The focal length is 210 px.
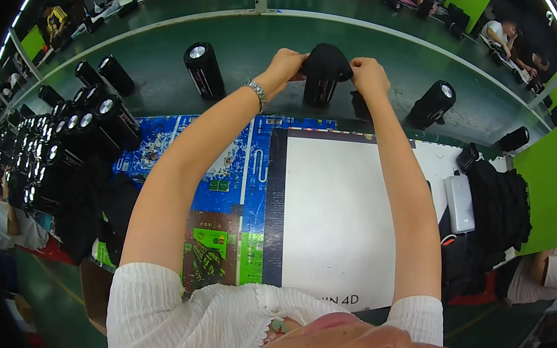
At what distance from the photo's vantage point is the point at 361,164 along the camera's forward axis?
15.66 inches

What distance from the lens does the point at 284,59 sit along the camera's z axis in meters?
0.329

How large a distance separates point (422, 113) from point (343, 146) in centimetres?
23.6

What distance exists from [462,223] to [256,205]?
45.2 cm

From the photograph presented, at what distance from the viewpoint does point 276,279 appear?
320mm

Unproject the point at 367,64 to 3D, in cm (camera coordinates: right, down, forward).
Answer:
(15.4, -19.3, 30.4)

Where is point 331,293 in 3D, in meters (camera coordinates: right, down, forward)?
(0.087, 0.209, 0.309)

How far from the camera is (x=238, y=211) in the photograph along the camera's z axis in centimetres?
36.5

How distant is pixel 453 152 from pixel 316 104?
0.399 metres

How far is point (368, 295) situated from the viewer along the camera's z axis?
0.306 metres

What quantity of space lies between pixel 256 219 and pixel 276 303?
153 millimetres

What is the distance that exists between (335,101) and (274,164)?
0.711ft

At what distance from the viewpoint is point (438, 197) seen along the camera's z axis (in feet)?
1.237

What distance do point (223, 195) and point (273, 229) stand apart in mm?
111

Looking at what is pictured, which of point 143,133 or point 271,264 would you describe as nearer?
point 271,264

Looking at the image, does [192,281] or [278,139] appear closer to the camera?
[192,281]

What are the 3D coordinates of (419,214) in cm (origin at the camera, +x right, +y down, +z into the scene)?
(19.6, 5.9, 23.8)

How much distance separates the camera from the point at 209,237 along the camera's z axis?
0.347m

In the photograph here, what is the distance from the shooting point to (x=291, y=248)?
1.119 feet

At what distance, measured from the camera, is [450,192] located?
0.354 meters

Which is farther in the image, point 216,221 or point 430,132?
point 430,132
